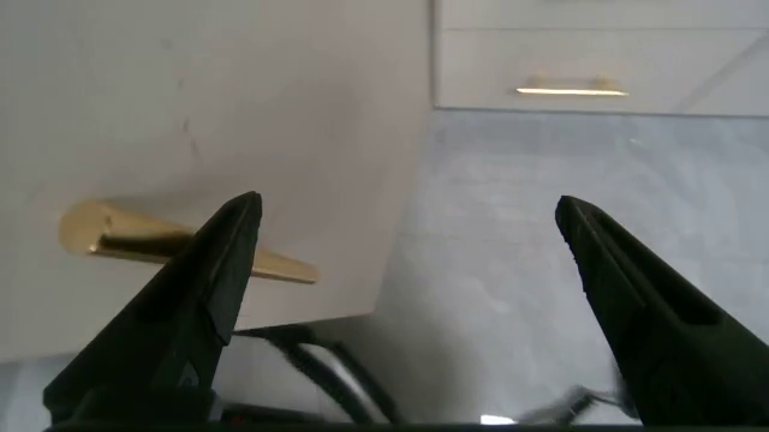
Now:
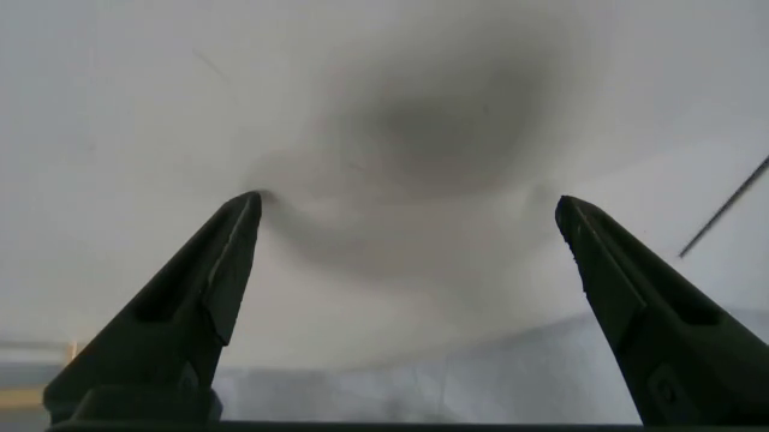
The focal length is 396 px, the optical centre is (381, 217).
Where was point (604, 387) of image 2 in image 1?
[412, 185]
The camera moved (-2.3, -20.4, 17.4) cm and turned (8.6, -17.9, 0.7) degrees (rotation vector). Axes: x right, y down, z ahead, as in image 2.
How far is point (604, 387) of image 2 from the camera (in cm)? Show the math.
In image 1: (412, 185)
Lens distortion: small
Corrected for the turn = (412, 185) rotated by (-8.6, 17.9, -0.7) degrees = (544, 244)
Shift in y = 244 − 387 = -143 px
Pixels from centre = 244 − 217 = 27 px
Depth = (focal length × move down − pixels from centre × move ahead) / shift = (396 × (-20.4) − 27 × 17.4) / (-143) = (-8078.4 − 469.8) / (-143) = -8548.2 / (-143) = 59.8 cm
